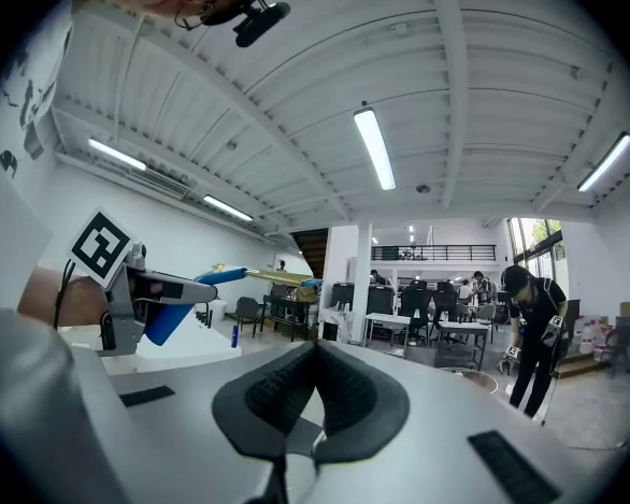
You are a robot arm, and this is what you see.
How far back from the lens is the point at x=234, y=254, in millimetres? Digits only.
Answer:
5413
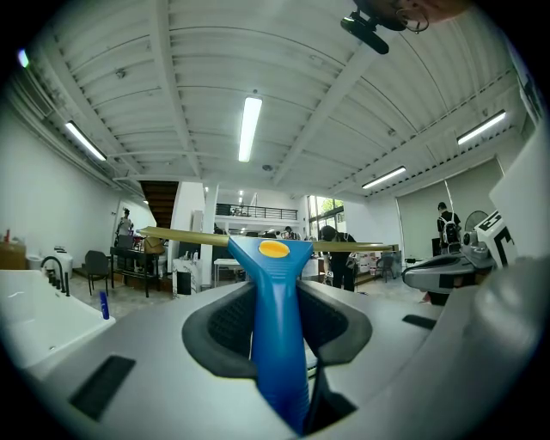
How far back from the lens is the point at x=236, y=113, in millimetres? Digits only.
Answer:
1739
